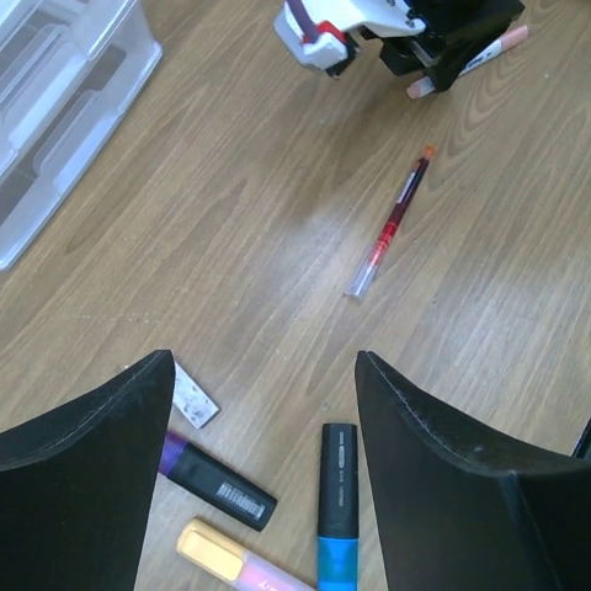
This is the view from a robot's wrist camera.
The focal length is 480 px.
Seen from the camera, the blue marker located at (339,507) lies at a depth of 12.4 inches.
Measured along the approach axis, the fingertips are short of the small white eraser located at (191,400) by 3.2 inches.
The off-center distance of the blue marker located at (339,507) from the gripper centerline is 1.7 inches right.
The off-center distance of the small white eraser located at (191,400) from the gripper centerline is 2.3 inches left.
